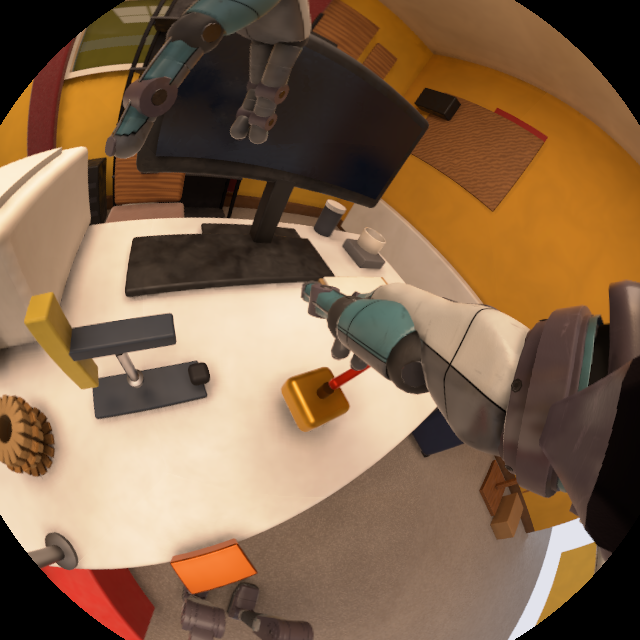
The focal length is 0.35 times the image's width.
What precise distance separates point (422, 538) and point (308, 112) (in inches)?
73.52

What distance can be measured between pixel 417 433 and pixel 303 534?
89.5 cm

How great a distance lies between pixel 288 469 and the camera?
27.2cm

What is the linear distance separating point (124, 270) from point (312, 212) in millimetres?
2612

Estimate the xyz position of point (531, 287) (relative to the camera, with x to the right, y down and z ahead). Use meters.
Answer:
(1.641, -0.252, 1.192)

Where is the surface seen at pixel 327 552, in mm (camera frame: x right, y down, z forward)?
(34, 1059, 635)

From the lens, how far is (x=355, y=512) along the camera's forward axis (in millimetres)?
821

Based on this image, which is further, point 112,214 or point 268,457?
point 112,214

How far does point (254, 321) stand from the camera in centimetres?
41.1

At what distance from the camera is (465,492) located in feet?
3.585

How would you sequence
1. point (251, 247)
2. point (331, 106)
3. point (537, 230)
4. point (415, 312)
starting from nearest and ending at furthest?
1. point (415, 312)
2. point (331, 106)
3. point (251, 247)
4. point (537, 230)

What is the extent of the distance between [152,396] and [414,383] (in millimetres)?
318

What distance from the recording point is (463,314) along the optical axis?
7.4 cm

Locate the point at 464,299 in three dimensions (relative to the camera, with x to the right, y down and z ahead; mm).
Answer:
(1159, -164, 1551)

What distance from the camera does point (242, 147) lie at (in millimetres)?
310

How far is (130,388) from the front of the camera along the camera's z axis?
0.225m

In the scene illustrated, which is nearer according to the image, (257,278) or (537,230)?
(257,278)

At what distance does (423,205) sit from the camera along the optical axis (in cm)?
183.1

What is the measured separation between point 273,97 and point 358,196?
482mm

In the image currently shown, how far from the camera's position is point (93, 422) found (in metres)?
0.172

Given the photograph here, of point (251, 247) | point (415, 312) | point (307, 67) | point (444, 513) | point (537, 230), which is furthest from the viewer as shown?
point (537, 230)

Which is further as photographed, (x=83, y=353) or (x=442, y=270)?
(x=442, y=270)

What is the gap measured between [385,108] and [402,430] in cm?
69.7
